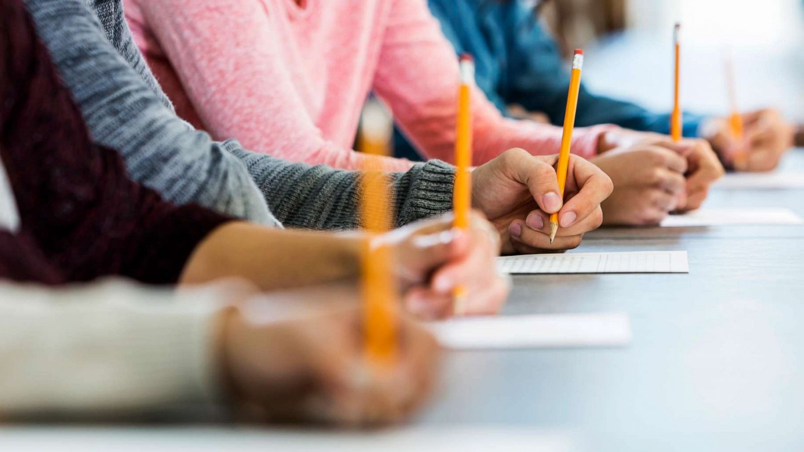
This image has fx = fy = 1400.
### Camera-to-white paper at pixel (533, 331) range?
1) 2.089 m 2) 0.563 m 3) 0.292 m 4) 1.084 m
4) 1.084 m

